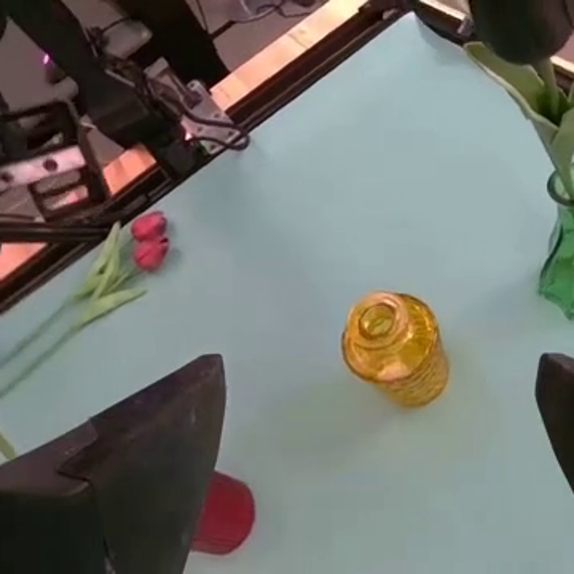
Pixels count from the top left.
From the yellow vase @ [391, 345], in which camera directions and by how much does the sharper bud @ [522, 26] lie? Left/right, up/down, forward/back please.
a: right by 1 in; up by 5 in; back by 8 in
b: right by 1 in; down by 5 in; back by 8 in
c: left by 1 in; down by 5 in; back by 8 in
d: left by 1 in; up by 5 in; back by 8 in
-> a
Is the yellow vase more than 1.2 in wide from edge to edge?
a: No
b: Yes
-> b
